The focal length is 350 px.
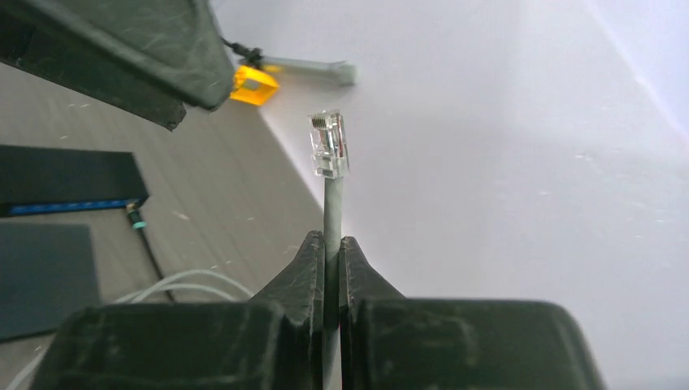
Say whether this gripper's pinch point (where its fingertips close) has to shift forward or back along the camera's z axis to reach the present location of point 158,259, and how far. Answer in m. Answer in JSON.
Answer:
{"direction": "forward", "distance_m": 0.269}

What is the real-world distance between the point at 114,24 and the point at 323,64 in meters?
0.675

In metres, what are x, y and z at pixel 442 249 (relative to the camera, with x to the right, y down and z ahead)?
(0.205, 0.101, 0.703)

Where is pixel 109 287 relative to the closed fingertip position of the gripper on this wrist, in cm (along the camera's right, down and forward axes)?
(-23.7, 7.3, 21.2)

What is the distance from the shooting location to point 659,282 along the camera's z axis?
0.569 m

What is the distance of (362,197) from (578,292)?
43.3cm

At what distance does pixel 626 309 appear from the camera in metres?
0.595

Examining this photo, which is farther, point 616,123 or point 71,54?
point 616,123

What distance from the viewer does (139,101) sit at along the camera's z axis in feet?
0.515

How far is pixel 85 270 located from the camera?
1.085ft

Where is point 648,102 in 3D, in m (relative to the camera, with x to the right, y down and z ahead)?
(0.472, -0.148, 0.532)

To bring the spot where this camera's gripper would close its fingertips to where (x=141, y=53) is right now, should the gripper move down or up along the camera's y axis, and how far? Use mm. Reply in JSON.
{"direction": "up", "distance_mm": 50}

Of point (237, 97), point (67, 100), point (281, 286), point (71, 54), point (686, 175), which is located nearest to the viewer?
point (281, 286)

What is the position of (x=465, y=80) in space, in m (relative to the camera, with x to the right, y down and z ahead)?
(0.226, -0.214, 0.628)

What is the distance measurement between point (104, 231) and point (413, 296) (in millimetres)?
576

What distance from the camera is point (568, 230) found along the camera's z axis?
60.8 centimetres

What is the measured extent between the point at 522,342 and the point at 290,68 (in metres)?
0.768

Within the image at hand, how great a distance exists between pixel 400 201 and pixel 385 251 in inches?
4.57

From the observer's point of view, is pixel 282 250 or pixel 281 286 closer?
pixel 281 286

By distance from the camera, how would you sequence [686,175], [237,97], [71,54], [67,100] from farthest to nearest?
[237,97], [686,175], [67,100], [71,54]

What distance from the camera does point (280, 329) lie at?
3.8 cm

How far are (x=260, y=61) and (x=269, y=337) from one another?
0.791m

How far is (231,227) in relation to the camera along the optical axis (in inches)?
21.09

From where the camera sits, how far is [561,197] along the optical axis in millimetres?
603

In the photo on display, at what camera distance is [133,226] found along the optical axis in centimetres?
40.5

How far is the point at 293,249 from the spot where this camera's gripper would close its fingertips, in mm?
484

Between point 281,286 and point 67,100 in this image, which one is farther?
point 67,100
